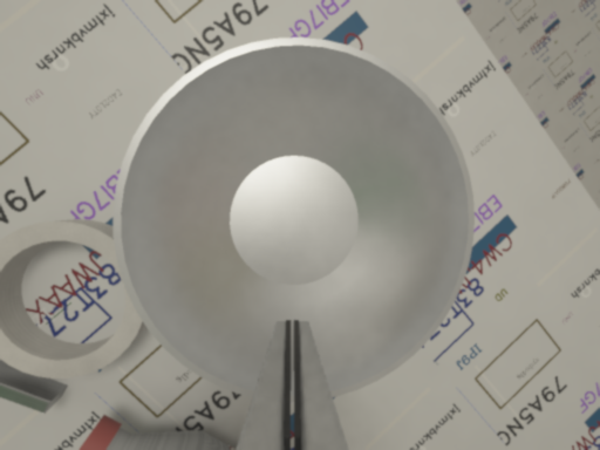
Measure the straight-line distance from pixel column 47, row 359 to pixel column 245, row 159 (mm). 178 mm
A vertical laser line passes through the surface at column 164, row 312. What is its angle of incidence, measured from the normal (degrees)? 66 deg
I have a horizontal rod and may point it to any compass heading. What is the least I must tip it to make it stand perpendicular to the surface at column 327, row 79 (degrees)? 36 deg
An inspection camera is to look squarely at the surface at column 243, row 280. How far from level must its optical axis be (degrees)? 58 deg
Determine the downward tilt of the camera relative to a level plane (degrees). 81 deg
